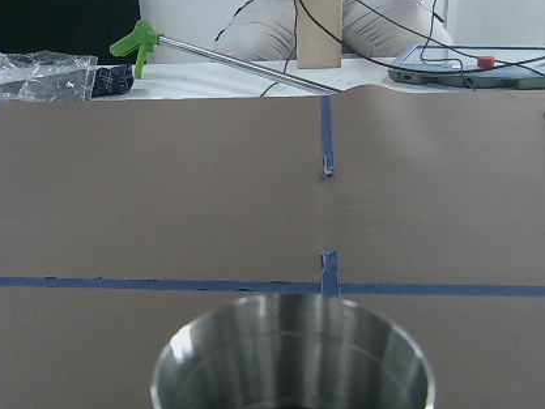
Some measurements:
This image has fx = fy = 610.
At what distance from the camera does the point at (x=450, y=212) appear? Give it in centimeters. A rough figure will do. It's roughly 42 cm from the lens.
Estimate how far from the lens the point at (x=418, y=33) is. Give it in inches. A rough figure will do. 57 in or so.
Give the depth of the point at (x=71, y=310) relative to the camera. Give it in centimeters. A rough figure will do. Estimated at 33 cm.
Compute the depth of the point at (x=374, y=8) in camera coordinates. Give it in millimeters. Depth: 1535 mm.
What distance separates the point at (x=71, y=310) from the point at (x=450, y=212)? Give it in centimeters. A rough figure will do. It's about 25 cm.
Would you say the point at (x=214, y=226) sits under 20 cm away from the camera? No.
